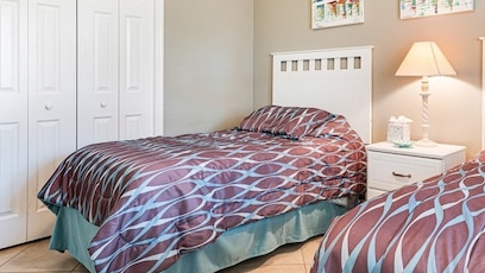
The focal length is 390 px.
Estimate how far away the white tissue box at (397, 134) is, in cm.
264.5
